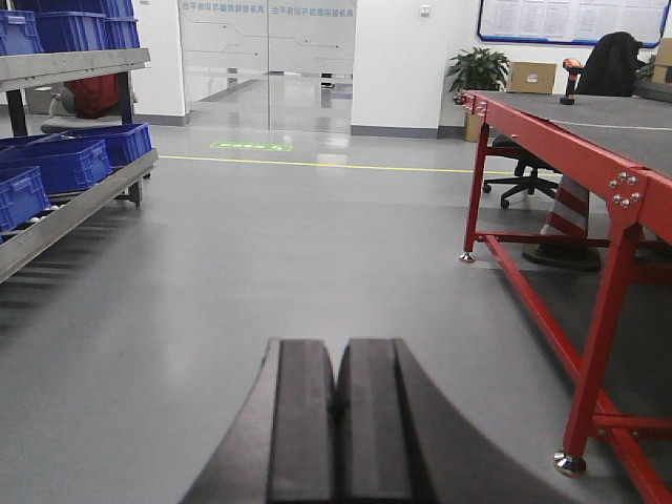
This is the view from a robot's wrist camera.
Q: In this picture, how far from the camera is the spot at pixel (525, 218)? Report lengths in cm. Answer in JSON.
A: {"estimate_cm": 320.8}
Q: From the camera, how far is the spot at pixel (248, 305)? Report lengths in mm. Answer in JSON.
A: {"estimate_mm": 2065}
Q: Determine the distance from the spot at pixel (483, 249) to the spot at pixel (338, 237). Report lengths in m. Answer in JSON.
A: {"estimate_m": 0.766}
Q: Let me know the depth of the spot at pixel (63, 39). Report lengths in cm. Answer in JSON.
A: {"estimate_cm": 201.0}
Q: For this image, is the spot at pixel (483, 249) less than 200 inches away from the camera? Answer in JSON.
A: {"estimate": true}
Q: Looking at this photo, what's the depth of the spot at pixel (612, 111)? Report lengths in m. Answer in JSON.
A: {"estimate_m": 2.110}
